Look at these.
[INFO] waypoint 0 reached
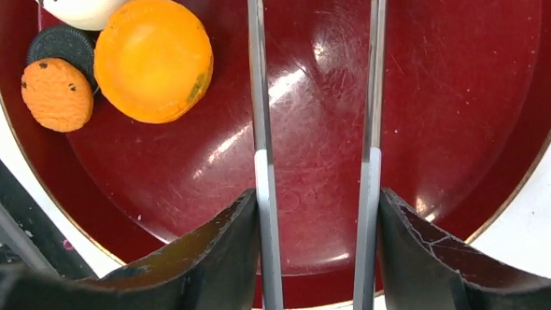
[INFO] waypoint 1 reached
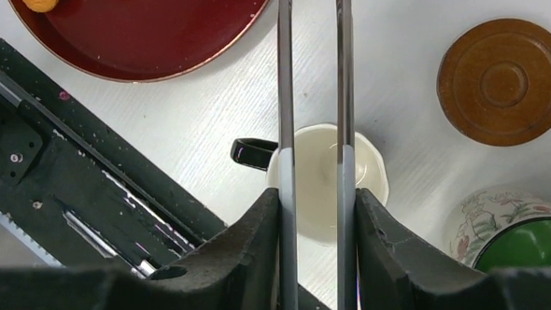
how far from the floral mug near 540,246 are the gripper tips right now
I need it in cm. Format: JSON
{"result_cm": 22.1}
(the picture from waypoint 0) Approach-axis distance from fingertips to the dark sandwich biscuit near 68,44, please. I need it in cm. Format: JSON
{"result_cm": 10.3}
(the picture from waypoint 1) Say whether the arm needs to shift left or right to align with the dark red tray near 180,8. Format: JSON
{"result": "left"}
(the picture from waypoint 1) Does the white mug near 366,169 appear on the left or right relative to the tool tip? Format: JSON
{"result": "right"}
